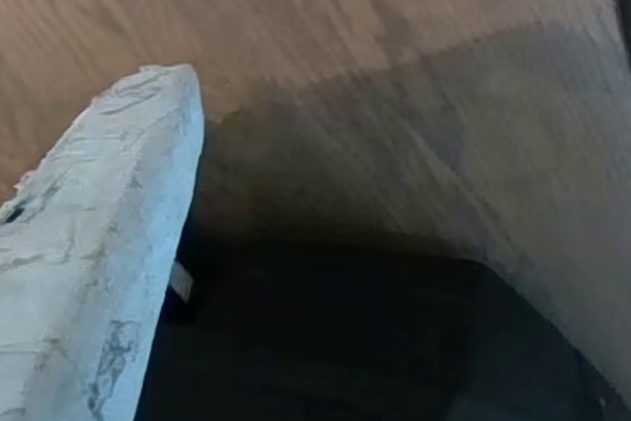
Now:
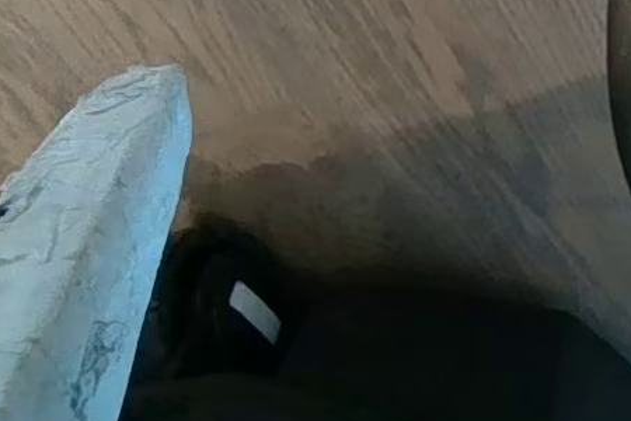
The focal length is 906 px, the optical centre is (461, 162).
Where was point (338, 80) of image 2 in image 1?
[255, 32]
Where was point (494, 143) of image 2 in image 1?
[410, 97]
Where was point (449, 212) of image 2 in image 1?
[364, 167]
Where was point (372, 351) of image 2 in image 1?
[291, 302]
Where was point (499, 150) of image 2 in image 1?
[415, 104]
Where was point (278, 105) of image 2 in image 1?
[192, 59]
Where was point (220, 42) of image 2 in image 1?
out of view
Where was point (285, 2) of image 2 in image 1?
out of view
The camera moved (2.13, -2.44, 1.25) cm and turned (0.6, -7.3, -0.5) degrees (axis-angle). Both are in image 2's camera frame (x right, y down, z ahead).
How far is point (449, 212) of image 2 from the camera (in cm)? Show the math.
In image 1: (364, 167)
Lens distortion: small
With the camera's turn undone = (364, 167) rotated by (-0.6, 7.3, 0.5) degrees = (480, 176)
Shift in y = 176 − 212 = -36 px
Pixels from centre = 176 − 162 = 14 px
Depth = (focal length × move down − pixels from centre × move ahead) ÷ shift = (906 × (-2.44) − 14 × 1.25) ÷ (-36) = (-2210.64 − 17.5) ÷ (-36) = -2228.14 ÷ (-36) = 61.9 cm
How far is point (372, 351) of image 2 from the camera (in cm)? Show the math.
In image 1: (291, 302)
Lens distortion: small
With the camera's turn undone = (291, 302) rotated by (-0.6, 7.3, 0.5) degrees = (407, 309)
Shift in y = 309 − 351 = -42 px
Pixels from centre = 309 − 162 = 147 px
Depth = (focal length × move down − pixels from centre × move ahead) ÷ shift = (906 × (-2.44) − 147 × 1.25) ÷ (-42) = (-2210.64 − 183.75) ÷ (-42) = -2394.39 ÷ (-42) = 57.0 cm
